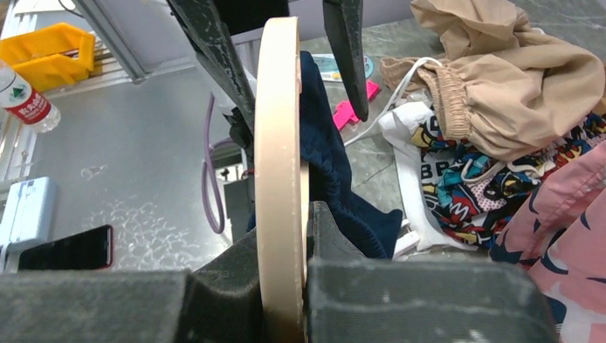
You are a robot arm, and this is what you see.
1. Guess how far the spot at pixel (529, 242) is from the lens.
~43.1 centimeters
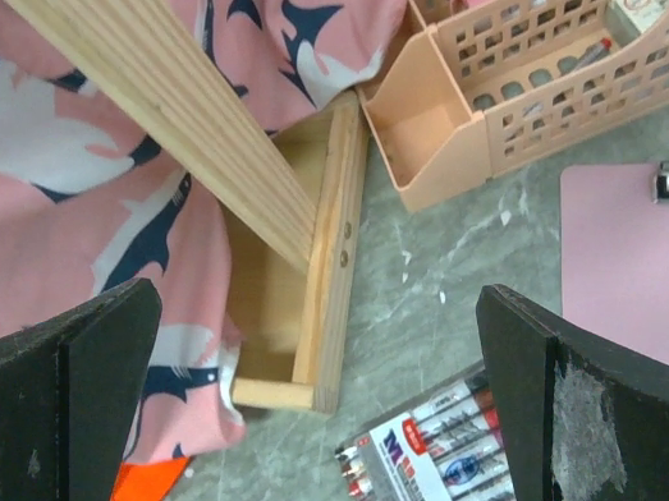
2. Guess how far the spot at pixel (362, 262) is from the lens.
~42.9 centimeters
